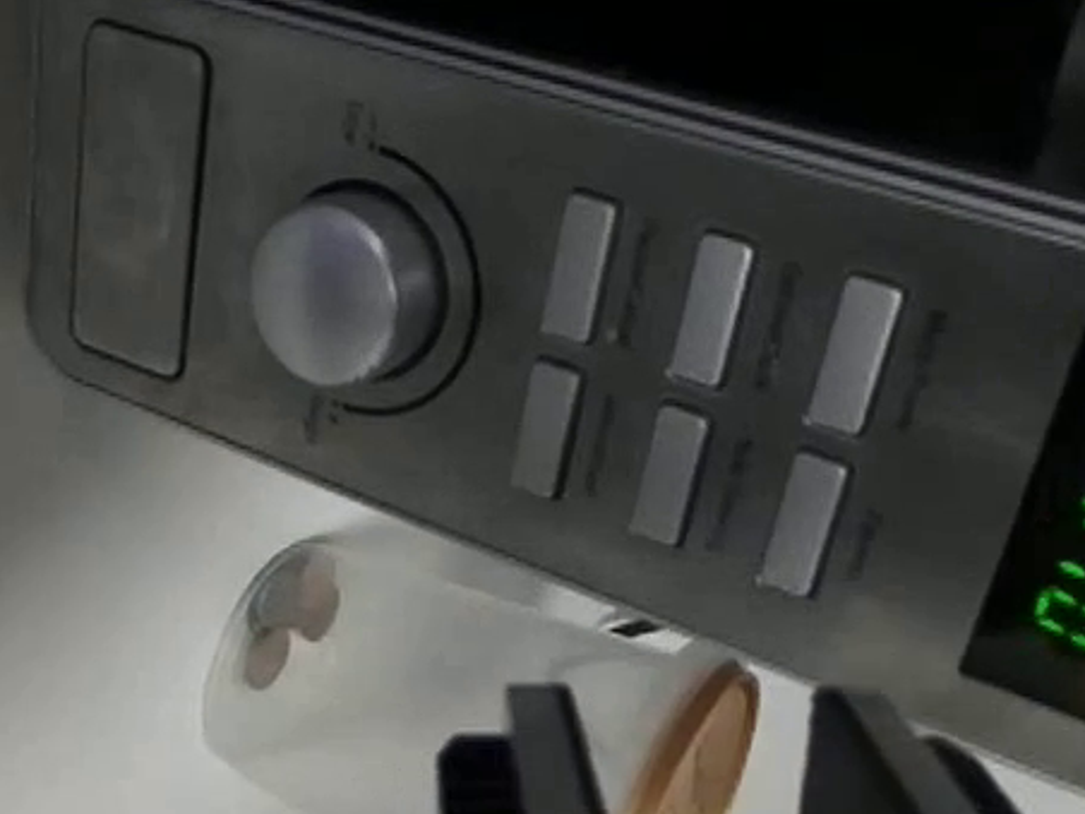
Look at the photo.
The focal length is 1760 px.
Measured across, the round knob comes to 31 mm.
From the viewpoint of this photo, the round knob is 260 mm away.
